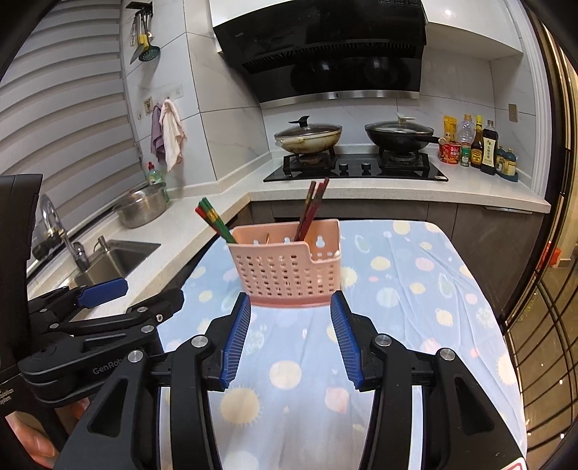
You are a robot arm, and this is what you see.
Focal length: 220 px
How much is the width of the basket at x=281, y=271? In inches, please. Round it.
7 inches
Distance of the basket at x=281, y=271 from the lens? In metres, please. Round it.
0.37 metres
